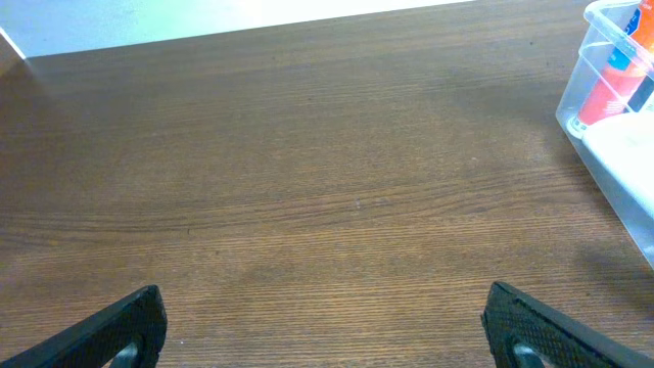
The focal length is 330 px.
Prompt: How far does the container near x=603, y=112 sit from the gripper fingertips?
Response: Approximately 284 mm.

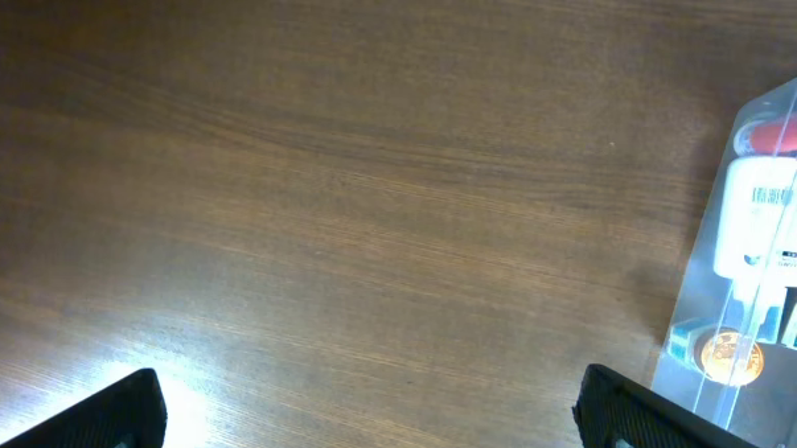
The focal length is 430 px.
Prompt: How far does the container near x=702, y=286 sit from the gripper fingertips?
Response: Approximately 367 mm.

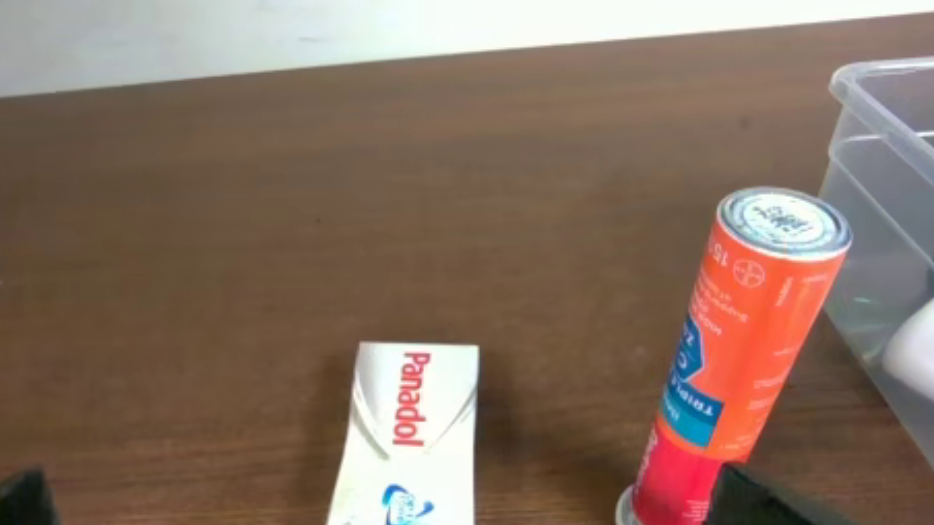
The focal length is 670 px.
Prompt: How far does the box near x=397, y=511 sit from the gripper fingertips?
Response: Approximately 134 mm.

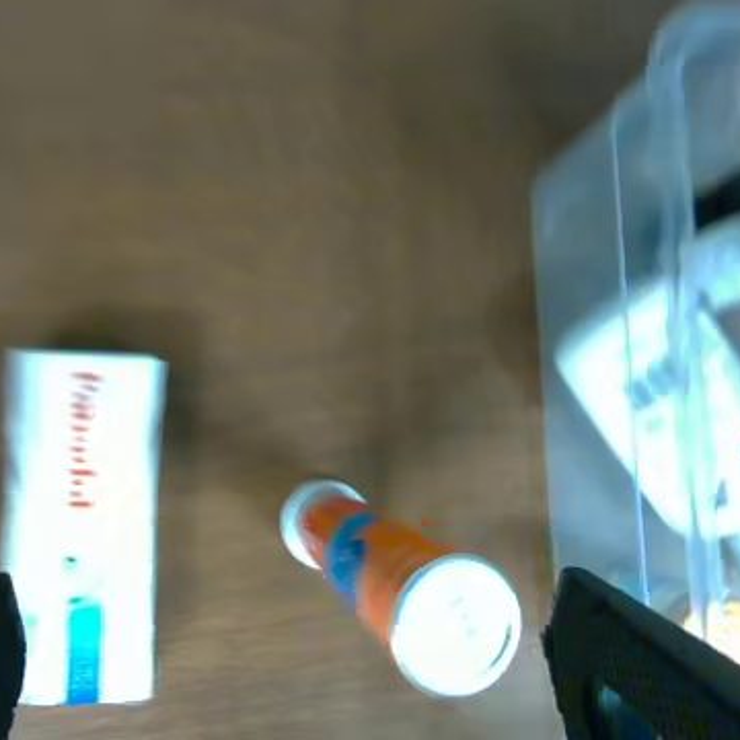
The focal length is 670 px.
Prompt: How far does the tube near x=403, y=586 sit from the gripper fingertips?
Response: Approximately 49 mm.

